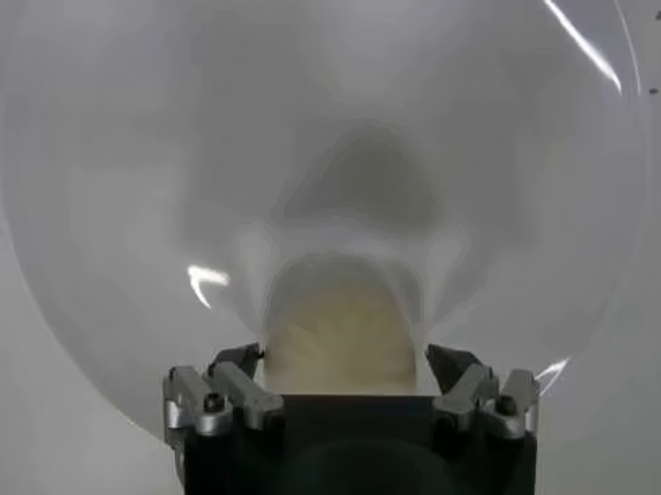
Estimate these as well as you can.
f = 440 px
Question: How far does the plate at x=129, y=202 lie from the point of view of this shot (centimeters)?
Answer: That's 22.0 centimetres.

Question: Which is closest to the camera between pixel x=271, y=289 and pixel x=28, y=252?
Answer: Pixel x=28, y=252 is closest.

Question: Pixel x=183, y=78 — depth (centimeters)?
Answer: I'd say 21.7 centimetres.

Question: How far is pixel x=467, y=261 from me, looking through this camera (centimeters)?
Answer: It's about 24.7 centimetres away.

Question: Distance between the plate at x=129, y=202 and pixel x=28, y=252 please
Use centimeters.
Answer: 5.0 centimetres

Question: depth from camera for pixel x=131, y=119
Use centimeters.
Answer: 21.5 centimetres or so.

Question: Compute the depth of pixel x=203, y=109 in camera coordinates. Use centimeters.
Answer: I'd estimate 22.1 centimetres.

